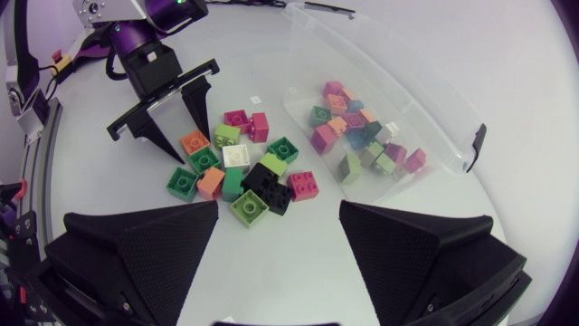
i need the depth for the container @ (x=398, y=100) Answer: roughly 0.146 meters
How far back from the lens is the spot at pixel (x=148, y=16)? Answer: roughly 0.149 meters
Camera distance of the spot at pixel (x=431, y=177)? Answer: roughly 0.341 meters
How far off is the spot at pixel (x=148, y=16) from the container @ (x=398, y=100)? Answer: roughly 0.259 meters
Give me the depth of the spot at pixel (x=436, y=149). Answer: roughly 0.126 meters
depth of the spot at pixel (x=242, y=307) Answer: roughly 0.174 meters
Depth estimate for the spot at pixel (x=381, y=134), please. Answer: roughly 0.188 meters
Of the spot at pixel (x=335, y=33) and the spot at pixel (x=273, y=254), which has the smaller depth? Answer: the spot at pixel (x=335, y=33)
